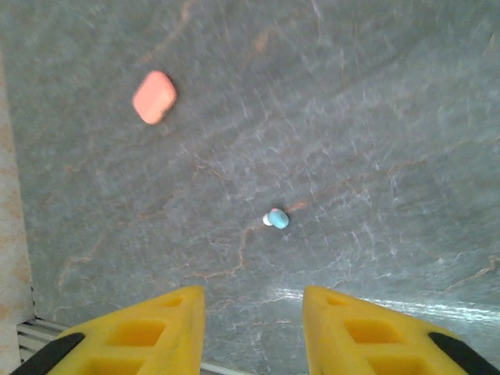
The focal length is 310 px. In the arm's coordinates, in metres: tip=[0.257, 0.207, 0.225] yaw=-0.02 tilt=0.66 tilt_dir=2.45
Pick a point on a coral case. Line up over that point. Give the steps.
Coral case: pixel (154, 97)
Spot straight below the gripper: (375, 212)
Offset right in the image ≈ -0.244 m
Offset up in the image ≈ 0.123 m
Image right, in the arm's axes = (cos(yaw), sin(yaw)) = (cos(-0.02), sin(-0.02)) = (1.000, -0.020)
Image up, in the arm's axes = (-sin(yaw), cos(yaw)) = (0.020, 1.000)
Move = offset right * image right + offset up * image up = -0.244 * (1.000, -0.020) + 0.123 * (0.020, 1.000) = (-0.242, 0.128) m
Target = tip + move = (0.257, 0.207) + (-0.242, 0.128) = (0.015, 0.335) m
Distance to move = sqrt((-0.242)^2 + 0.128^2) = 0.274 m
Already lined up (within 0.02 m)? 0.274 >= 0.02, so no
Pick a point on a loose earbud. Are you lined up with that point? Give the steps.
Loose earbud: pixel (275, 219)
Spot straight below the gripper: (375, 212)
Offset right in the image ≈ -0.091 m
Offset up in the image ≈ -0.012 m
Image right, in the arm's axes = (cos(yaw), sin(yaw)) = (cos(-0.02), sin(-0.02)) = (1.000, -0.020)
Image up, in the arm's axes = (-sin(yaw), cos(yaw)) = (0.020, 1.000)
Move = offset right * image right + offset up * image up = -0.091 * (1.000, -0.020) + (-0.012) * (0.020, 1.000) = (-0.091, -0.010) m
Target = tip + move = (0.257, 0.207) + (-0.091, -0.010) = (0.166, 0.197) m
Distance to move = sqrt((-0.091)^2 + (-0.010)^2) = 0.092 m
Lined up (within 0.02 m)? 0.092 >= 0.02, so no
